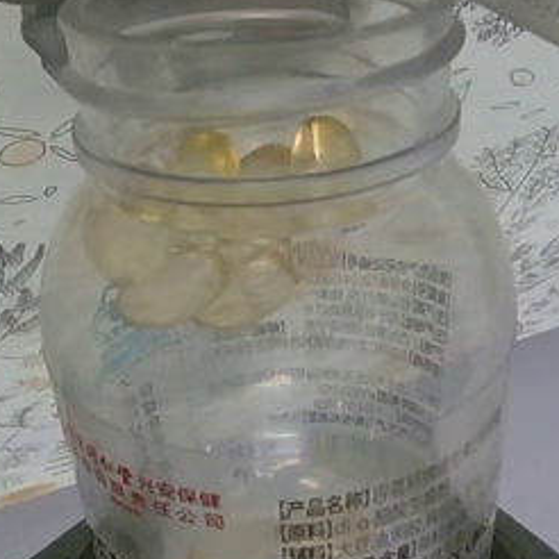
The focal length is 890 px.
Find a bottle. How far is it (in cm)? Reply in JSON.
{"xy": [278, 282], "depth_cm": 7.3}
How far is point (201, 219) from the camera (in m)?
0.072
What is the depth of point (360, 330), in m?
0.075
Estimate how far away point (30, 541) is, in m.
0.589
